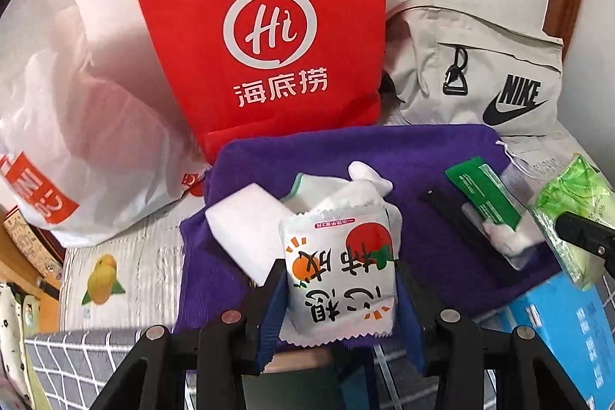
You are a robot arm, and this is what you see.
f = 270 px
Suppose someone rolled the blue tissue pack directly at the white snack packet at (x=340, y=252). Would it head toward the left or right of the photo? Left
Say the blue tissue pack is blown leftward. Does it drift toward the middle or the edge of the image? The middle
